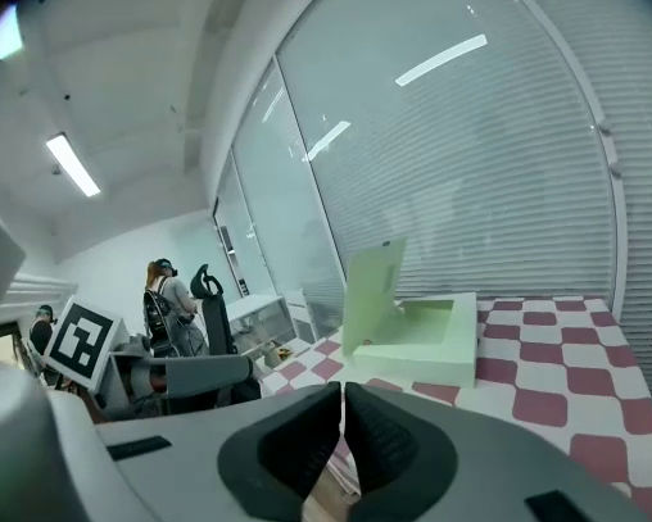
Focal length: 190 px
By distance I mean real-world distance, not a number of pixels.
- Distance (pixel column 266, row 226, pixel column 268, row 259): 34 centimeters
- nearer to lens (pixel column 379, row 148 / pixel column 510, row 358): pixel column 510, row 358
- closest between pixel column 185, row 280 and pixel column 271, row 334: pixel column 271, row 334
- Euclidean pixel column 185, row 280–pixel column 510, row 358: 418 centimeters
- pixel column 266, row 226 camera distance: 168 centimeters
